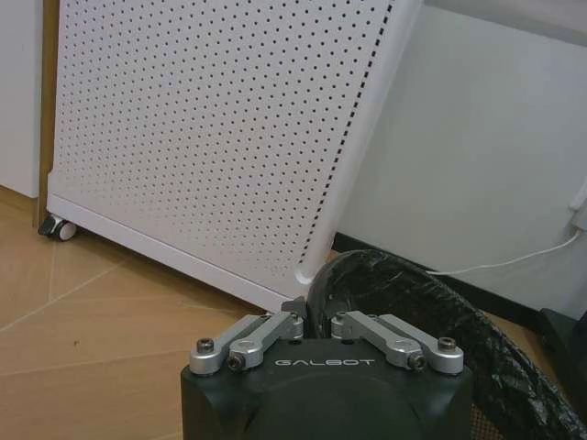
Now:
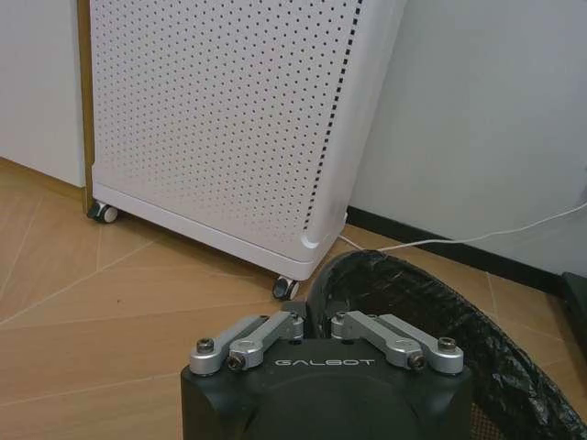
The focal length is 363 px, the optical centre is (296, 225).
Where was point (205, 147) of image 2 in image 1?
[191, 164]
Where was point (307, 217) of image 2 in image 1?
[304, 250]
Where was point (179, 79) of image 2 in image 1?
[165, 84]
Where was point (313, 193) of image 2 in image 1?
[314, 222]
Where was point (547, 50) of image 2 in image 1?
[539, 90]
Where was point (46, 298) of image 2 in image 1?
out of view
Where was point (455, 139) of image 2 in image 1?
[445, 170]
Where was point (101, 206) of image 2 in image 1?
[56, 221]
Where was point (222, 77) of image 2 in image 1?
[218, 87]
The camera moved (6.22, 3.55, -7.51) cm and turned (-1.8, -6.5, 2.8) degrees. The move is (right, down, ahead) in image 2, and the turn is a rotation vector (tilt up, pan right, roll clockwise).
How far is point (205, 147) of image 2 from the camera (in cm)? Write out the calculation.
In image 1: (191, 164)
Lens distortion: small
Without the rotation = (191, 164) rotated by (1.8, 6.5, -2.8) degrees = (231, 158)
Parallax in x = 231 - 205 = 26 px
Pixels from centre = 231 - 296 = -65 px
Depth = (focal length · move right - pixels from centre · move ahead) / parallax = (363 · 6.22 - (-65) · (-7.51)) / 26 = (2257.86 - 488.15) / 26 = 1769.71 / 26 = 68.1 cm
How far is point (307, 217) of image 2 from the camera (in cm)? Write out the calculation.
In image 1: (304, 250)
Lens distortion: small
Without the rotation = (304, 250) rotated by (1.8, 6.5, -2.8) degrees = (346, 237)
Parallax in x = 346 - 307 = 39 px
Pixels from centre = 346 - 296 = 50 px
Depth = (focal length · move right - pixels from centre · move ahead) / parallax = (363 · 6.22 - 50 · (-7.51)) / 39 = (2257.86 - (-375.5)) / 39 = 2633.36 / 39 = 67.5 cm
